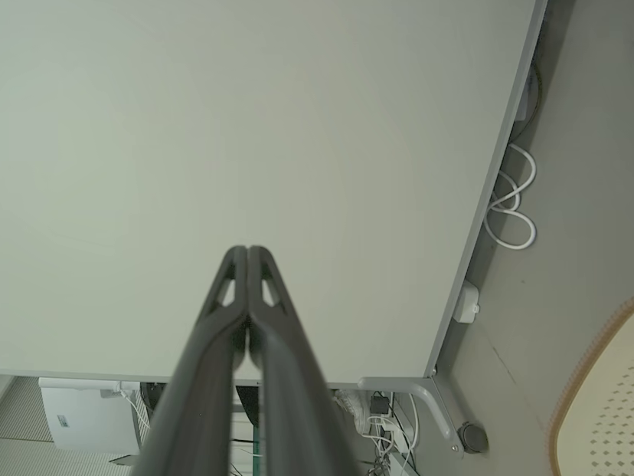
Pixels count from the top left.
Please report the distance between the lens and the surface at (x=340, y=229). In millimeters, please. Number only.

786

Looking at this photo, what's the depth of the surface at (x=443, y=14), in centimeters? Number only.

62.2

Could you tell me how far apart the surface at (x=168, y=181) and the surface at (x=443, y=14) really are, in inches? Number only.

21.5

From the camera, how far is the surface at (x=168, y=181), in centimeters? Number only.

68.6

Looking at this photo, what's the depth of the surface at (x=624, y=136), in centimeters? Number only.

58.8

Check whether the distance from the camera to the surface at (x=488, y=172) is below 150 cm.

yes

